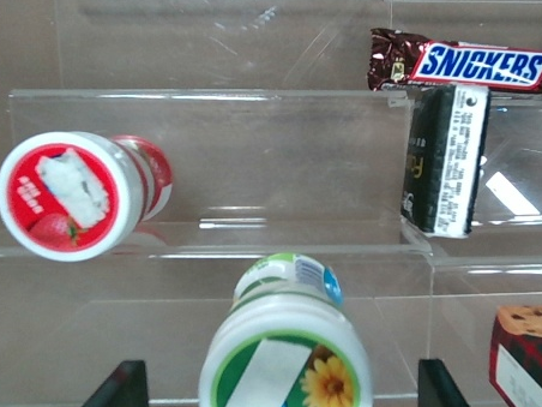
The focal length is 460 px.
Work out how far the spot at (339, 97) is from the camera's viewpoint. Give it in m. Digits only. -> 0.351
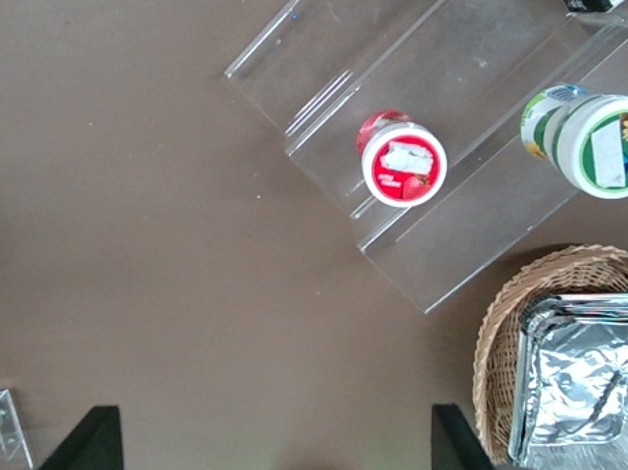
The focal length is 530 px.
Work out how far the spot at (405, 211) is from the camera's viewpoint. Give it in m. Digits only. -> 0.365
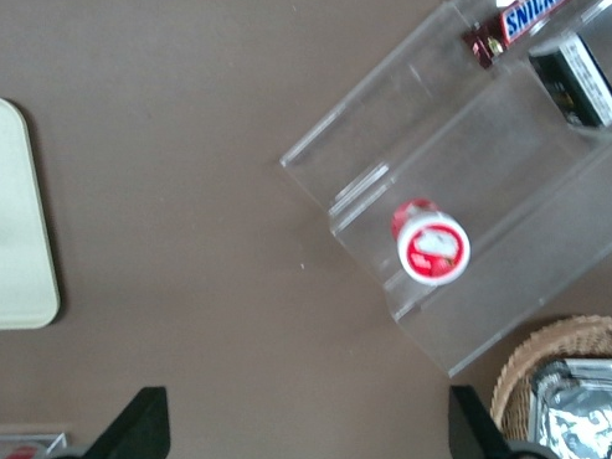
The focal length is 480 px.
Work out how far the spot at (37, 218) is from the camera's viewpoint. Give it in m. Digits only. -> 0.563
